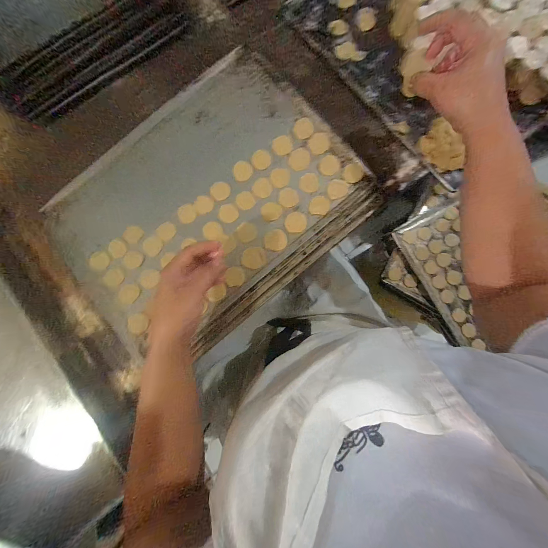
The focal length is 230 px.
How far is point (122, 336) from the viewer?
0.362 metres

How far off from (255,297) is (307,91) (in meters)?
0.349

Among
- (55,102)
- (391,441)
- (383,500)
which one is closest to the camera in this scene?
(383,500)

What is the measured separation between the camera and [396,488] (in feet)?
0.526

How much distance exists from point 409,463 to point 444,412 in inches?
1.74

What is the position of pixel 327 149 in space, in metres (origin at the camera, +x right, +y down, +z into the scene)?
(0.085, -0.198, 0.370)

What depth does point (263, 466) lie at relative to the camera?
0.670 feet

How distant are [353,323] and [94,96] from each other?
2.128 feet

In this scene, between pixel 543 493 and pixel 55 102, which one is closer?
pixel 543 493

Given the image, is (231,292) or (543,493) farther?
(231,292)

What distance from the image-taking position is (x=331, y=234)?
0.364m

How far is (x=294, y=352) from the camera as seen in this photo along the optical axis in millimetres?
347

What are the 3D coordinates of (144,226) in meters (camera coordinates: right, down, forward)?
(-0.211, -0.078, 0.379)

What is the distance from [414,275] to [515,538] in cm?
48.3

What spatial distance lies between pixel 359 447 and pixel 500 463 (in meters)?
0.091

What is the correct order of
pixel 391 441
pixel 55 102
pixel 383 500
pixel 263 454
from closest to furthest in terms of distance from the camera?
pixel 383 500 < pixel 391 441 < pixel 263 454 < pixel 55 102

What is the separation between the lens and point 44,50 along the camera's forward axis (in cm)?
36.5

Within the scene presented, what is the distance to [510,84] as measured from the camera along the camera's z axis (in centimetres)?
37.6

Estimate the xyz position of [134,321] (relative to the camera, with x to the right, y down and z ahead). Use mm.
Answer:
(-218, 75, 364)

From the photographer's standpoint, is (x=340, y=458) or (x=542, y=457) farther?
(x=340, y=458)

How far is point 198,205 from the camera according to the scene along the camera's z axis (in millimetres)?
378

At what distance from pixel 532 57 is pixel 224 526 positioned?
711mm

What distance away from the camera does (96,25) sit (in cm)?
38.3
